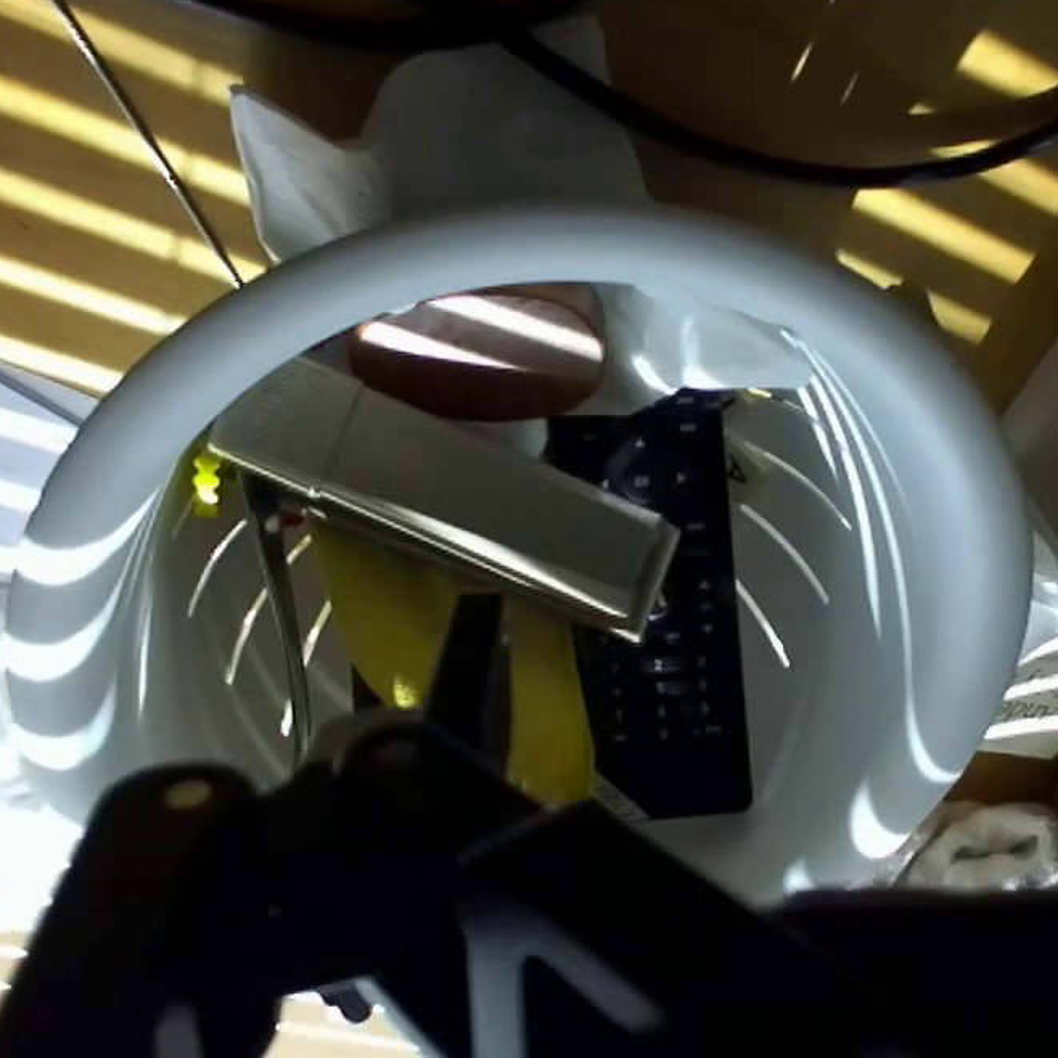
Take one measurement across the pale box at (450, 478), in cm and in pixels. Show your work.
Real size: about 3.7 cm
Opposite edges: (416, 555), (472, 430)
Apparent size = sqrt((472 - 416)^2 + (555 - 430)^2) = 137 px
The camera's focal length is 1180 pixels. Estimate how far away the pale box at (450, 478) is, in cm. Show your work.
Depth = focal length * real size / apparent size = 1180 * 3.7 / 137 = 31.9 cm
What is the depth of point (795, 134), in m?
0.405
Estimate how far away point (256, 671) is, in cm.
38.5
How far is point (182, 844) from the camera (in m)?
0.099
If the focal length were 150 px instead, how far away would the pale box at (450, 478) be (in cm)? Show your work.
Depth = focal length * real size / apparent size = 150 * 3.7 / 137 = 4.1 cm
